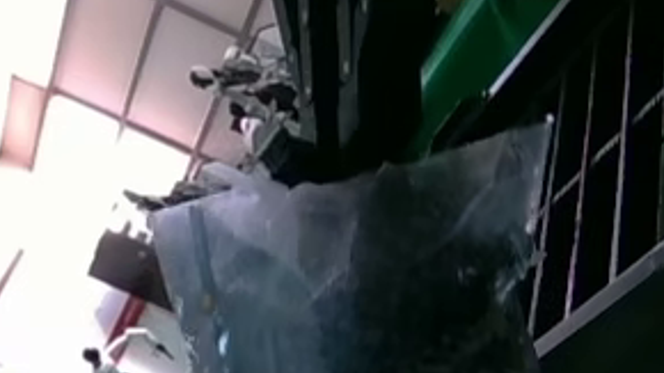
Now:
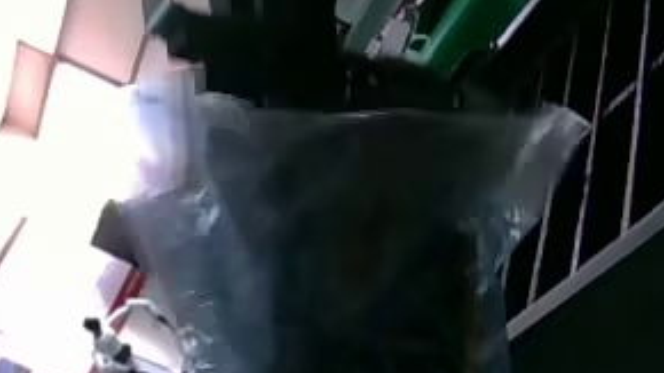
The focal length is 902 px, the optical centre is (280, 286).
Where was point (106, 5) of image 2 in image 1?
[99, 39]
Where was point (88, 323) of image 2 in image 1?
[87, 354]
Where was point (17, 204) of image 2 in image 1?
[13, 237]
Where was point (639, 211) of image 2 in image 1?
[626, 261]
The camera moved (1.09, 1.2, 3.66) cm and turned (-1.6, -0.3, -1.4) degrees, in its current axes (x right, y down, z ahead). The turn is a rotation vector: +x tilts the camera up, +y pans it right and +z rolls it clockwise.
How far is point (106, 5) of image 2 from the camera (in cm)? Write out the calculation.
In image 1: (99, 39)
Lens distortion: small
With the camera's turn undone = (99, 39) rotated by (1.6, 0.3, 1.4) degrees = (109, 8)
Shift in x = 109 - 106 = 3 px, too small to triangulate
Depth ≈ 832.9 cm
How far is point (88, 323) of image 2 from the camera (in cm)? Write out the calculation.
In image 1: (87, 354)
Lens distortion: small
With the camera's turn undone = (87, 354) rotated by (1.6, 0.3, 1.4) degrees = (91, 324)
Shift in x = 91 - 88 = 3 px, too small to triangulate
Depth ≈ 807.3 cm
